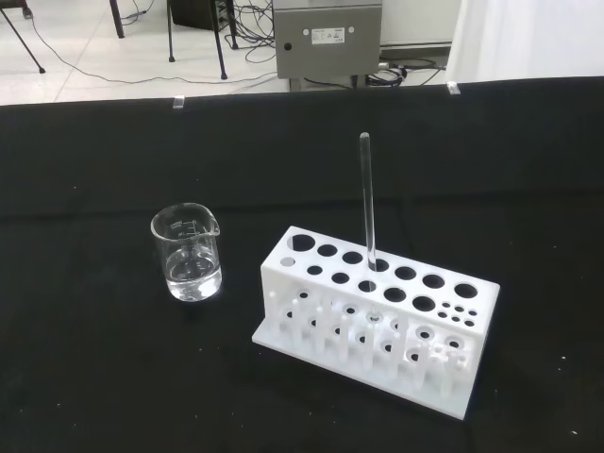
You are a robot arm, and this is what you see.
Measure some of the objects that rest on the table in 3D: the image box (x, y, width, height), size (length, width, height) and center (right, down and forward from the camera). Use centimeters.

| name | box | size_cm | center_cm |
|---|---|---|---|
| white test tube rack | [253, 226, 246, 193] | [22.5, 9.8, 8.9] | [7.0, 9.2, 59.3] |

